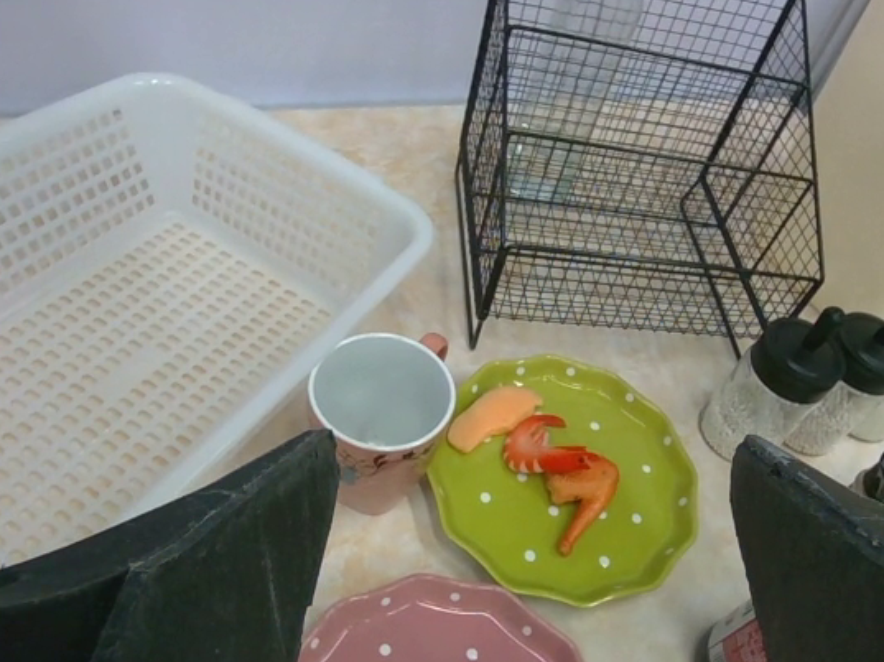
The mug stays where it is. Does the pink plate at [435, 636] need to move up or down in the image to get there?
up

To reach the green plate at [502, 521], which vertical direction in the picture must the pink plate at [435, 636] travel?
up

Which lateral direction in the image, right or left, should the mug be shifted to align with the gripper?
right

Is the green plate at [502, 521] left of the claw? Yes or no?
yes

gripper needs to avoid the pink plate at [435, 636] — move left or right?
right

